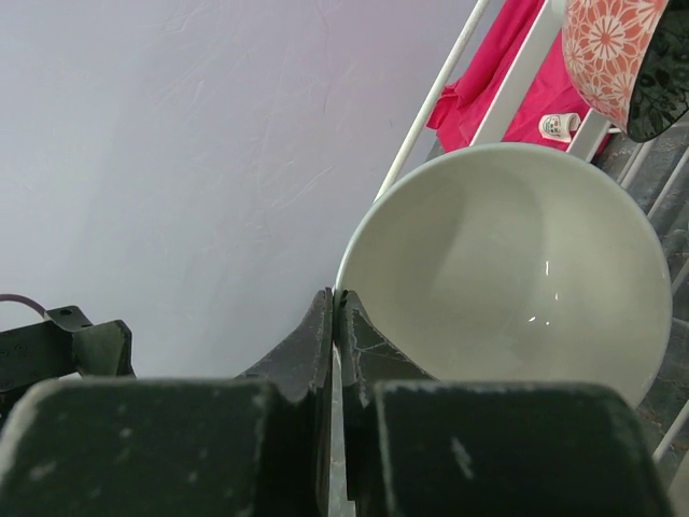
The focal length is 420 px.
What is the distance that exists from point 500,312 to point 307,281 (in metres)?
0.500

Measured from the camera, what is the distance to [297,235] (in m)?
0.630

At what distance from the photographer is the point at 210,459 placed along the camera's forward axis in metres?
0.031

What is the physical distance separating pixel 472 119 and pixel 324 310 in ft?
1.251

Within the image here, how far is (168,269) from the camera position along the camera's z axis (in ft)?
2.002

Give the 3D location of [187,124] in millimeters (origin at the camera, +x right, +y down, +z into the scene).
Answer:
(-210, -182, 561)

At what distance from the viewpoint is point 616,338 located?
145 millimetres

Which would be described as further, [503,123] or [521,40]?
[521,40]

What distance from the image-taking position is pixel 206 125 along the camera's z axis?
56.6cm

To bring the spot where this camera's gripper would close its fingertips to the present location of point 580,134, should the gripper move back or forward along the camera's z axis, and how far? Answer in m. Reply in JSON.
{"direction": "forward", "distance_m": 0.089}

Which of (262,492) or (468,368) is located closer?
(262,492)

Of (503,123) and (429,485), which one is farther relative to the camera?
(503,123)

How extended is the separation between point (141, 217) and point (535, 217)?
1.835 feet

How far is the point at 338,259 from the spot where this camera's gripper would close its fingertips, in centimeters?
50.0

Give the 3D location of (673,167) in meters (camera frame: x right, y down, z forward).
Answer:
(0.179, -0.050, 0.227)

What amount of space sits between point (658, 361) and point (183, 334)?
24.45 inches

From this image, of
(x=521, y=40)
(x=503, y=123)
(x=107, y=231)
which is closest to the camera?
(x=503, y=123)

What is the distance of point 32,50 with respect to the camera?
0.501 metres

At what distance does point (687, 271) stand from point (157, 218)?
0.580 m

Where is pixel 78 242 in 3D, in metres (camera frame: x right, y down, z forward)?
(-0.368, -0.023, 0.576)

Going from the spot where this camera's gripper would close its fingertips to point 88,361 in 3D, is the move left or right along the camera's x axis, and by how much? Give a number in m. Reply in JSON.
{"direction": "left", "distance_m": 0.156}

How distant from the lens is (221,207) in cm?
60.0

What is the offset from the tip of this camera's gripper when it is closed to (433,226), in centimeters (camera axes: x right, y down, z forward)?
(3.4, -2.9, 0.4)

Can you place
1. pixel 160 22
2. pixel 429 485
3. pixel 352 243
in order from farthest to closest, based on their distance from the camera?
pixel 160 22, pixel 352 243, pixel 429 485

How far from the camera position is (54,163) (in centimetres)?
54.1

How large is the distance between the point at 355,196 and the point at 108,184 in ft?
1.121

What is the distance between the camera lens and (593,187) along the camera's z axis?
13.1cm
